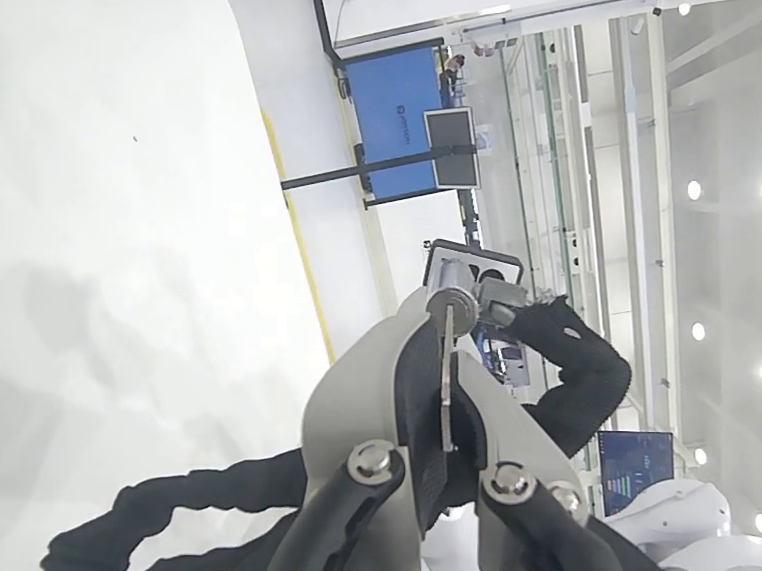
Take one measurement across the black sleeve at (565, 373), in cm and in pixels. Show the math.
True size ~ 5.0 cm
Opposite edges: (515, 318), (606, 419)
Size in the image = sqrt((606 - 515)**2 + (419 - 318)**2) = 136 px
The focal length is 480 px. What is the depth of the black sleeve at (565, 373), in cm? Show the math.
Depth = focal length * true size / size in the image = 480 * 5.0 / 136 = 17.6 cm
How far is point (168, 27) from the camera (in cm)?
48.0
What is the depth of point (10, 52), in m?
0.282
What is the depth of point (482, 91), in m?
5.364
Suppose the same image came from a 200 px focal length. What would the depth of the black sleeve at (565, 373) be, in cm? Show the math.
Depth = focal length * true size / size in the image = 200 * 5.0 / 136 = 7.4 cm
